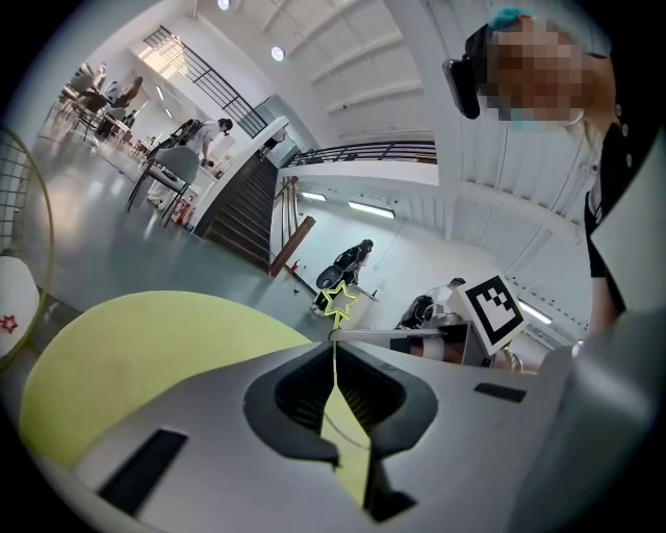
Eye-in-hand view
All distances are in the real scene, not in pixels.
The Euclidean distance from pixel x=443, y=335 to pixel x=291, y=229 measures 3.1 metres.
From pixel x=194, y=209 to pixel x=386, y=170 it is 2.8 metres.
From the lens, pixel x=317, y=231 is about 4.2 metres away.
